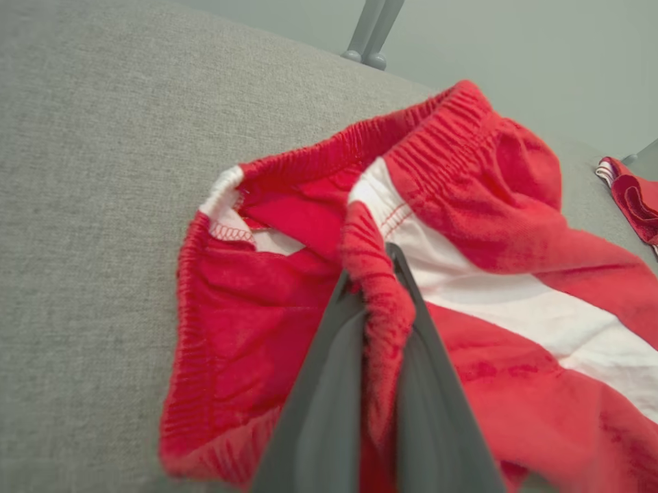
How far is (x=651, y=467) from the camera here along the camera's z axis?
5.52 inches

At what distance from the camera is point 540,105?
723mm

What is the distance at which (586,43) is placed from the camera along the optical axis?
0.60 metres

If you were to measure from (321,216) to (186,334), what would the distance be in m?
0.07

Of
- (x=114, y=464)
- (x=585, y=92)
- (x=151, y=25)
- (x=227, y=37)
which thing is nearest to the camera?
(x=114, y=464)

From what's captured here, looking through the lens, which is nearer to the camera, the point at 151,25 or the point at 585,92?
the point at 151,25

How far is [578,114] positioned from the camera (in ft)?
2.48

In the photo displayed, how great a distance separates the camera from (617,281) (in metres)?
0.16

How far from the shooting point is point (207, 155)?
171mm

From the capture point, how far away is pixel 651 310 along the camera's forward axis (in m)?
0.17

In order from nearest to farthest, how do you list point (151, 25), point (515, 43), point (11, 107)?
point (11, 107), point (151, 25), point (515, 43)

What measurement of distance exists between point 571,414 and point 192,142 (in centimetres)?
21.3

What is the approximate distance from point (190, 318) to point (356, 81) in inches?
9.24

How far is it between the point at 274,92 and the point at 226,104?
39 millimetres

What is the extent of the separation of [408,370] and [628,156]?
1267 millimetres

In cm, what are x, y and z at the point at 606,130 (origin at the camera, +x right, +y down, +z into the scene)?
(75.7, -31.7, 81.5)

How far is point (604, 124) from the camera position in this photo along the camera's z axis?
794 millimetres

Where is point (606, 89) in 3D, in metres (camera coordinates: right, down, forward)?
(0.652, -0.372, 0.698)

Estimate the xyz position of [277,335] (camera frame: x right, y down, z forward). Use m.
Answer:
(-0.020, 0.035, 0.136)

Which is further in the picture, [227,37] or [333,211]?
[227,37]

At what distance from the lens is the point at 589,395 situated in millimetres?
135

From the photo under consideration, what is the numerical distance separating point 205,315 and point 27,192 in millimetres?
83

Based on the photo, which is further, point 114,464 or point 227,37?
point 227,37
